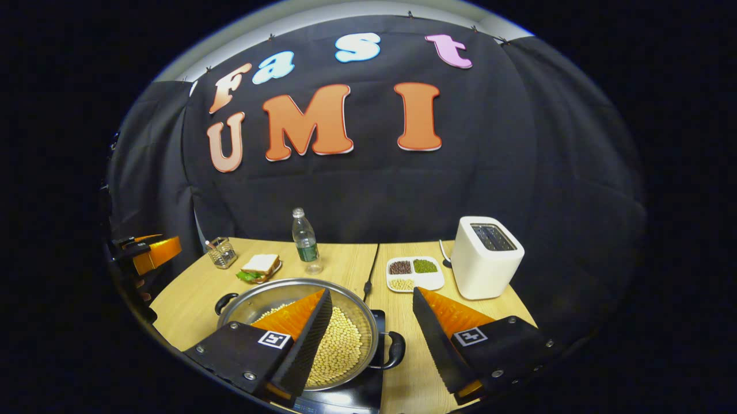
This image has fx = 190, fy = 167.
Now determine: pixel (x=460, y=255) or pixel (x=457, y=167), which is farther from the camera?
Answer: Pixel (x=457, y=167)
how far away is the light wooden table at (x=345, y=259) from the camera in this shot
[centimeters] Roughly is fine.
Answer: 64 centimeters
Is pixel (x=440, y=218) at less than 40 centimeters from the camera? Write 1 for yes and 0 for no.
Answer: 0
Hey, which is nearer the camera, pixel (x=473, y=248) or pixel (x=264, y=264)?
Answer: Pixel (x=473, y=248)
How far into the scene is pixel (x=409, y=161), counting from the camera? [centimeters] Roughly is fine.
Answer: 63 centimeters
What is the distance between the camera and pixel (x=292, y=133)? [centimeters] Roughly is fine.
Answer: 60 centimeters
